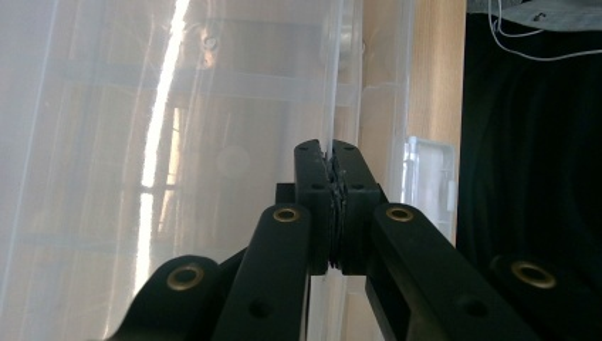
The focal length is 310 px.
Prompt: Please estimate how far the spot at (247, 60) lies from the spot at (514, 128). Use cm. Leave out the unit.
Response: 23.3

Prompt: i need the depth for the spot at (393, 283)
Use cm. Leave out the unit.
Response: 7.3

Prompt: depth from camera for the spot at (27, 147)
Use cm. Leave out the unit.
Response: 22.4

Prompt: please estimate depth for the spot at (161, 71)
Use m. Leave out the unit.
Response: 0.234

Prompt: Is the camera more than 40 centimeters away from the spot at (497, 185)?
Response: no

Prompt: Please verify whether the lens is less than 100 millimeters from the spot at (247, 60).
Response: no

